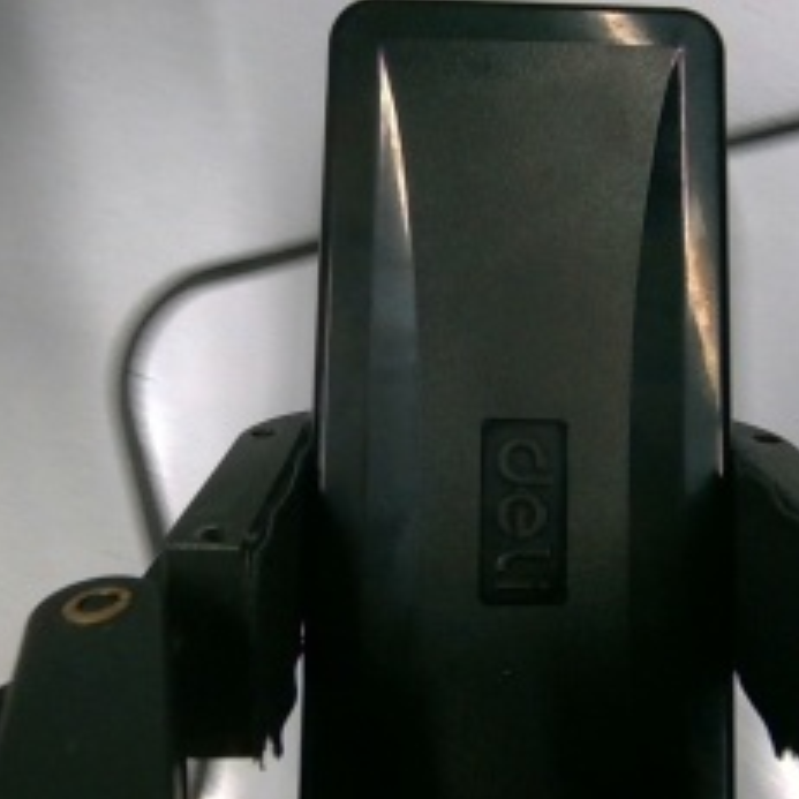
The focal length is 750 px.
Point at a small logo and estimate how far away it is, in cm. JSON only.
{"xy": [524, 444], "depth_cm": 7.8}
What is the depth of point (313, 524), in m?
0.08
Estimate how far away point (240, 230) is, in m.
0.12
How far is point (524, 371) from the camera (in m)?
0.08
